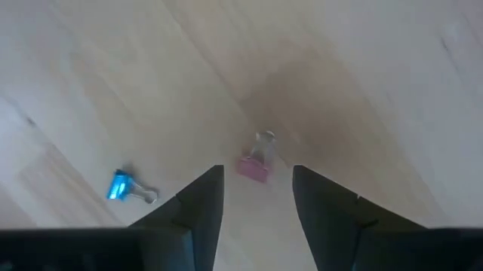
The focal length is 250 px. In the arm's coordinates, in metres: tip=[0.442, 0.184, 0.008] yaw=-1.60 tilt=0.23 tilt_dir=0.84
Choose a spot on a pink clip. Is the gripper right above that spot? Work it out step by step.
Pink clip: at (254, 167)
Going straight down, the gripper lands at: (266, 170)
Gap right in the image ≈ -0.005 m
Gap up in the image ≈ 0.002 m
Image right, in the arm's axes = (cos(yaw), sin(yaw)) = (cos(-1.60), sin(-1.60)) = (-0.029, -1.000)
Image up, in the arm's axes = (-sin(yaw), cos(yaw)) = (1.000, -0.029)
Move = gap right × image right + gap up × image up = -0.005 × (-0.029, -1.000) + 0.002 × (1.000, -0.029) = (0.002, 0.005) m
Goal = tip + move = (0.442, 0.184) + (0.002, 0.005) = (0.444, 0.189) m
Length of the move = √(0.002² + 0.005²) = 0.005 m
Lined up (within 0.02 m)? 0.005 < 0.02, so yes
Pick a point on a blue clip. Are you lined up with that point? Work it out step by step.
Blue clip: at (121, 185)
Going straight down, the gripper lands at: (266, 170)
Gap right in the image ≈ -0.071 m
Gap up in the image ≈ -0.009 m
Image right, in the arm's axes = (cos(yaw), sin(yaw)) = (cos(-1.60), sin(-1.60)) = (-0.029, -1.000)
Image up, in the arm's axes = (-sin(yaw), cos(yaw)) = (1.000, -0.029)
Move = gap right × image right + gap up × image up = -0.071 × (-0.029, -1.000) + (-0.009) × (1.000, -0.029) = (-0.007, 0.071) m
Goal = tip + move = (0.442, 0.184) + (-0.007, 0.071) = (0.435, 0.255) m
Length of the move = √((-0.007)² + 0.071²) = 0.071 m
Lined up (within 0.02 m)? 0.071 ≥ 0.02, so no
